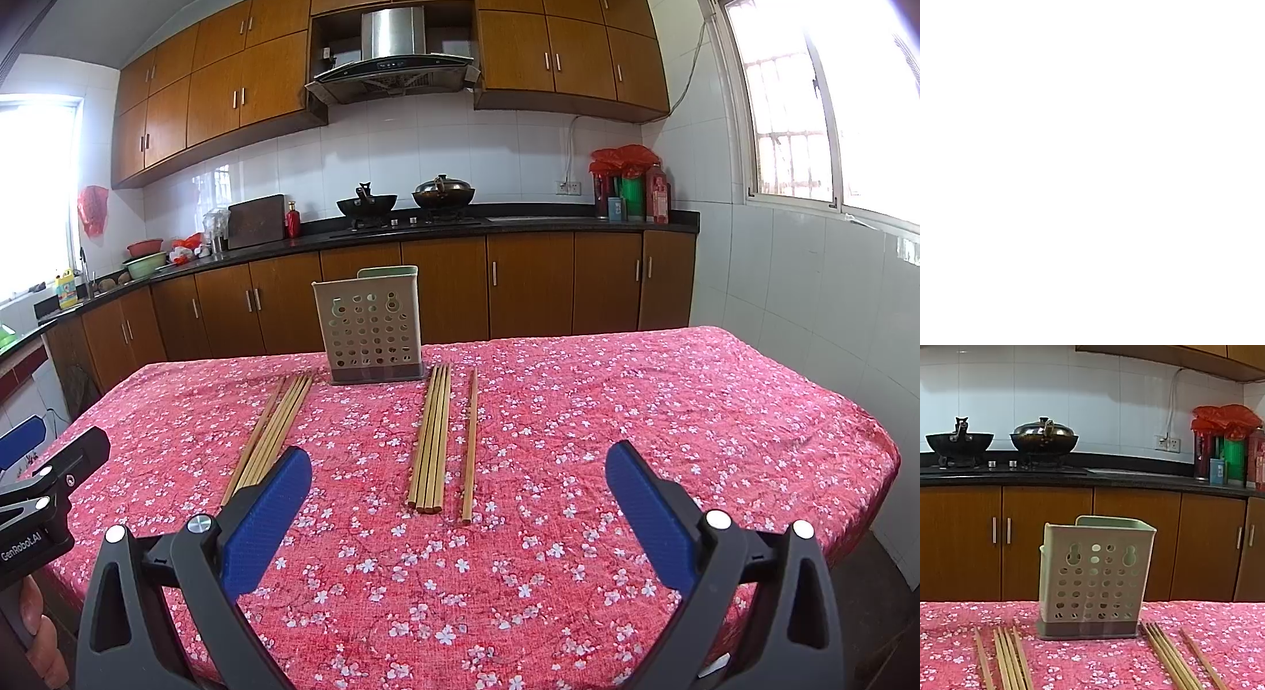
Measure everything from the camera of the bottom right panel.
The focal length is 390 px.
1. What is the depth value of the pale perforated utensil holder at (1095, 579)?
Depth: 45 centimetres.
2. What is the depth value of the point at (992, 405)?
Depth: 201 centimetres.
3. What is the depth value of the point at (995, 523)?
Depth: 154 centimetres.
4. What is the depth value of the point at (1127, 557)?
Depth: 46 centimetres.
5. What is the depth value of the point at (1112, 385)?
Depth: 217 centimetres.
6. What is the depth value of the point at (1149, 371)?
Depth: 221 centimetres.
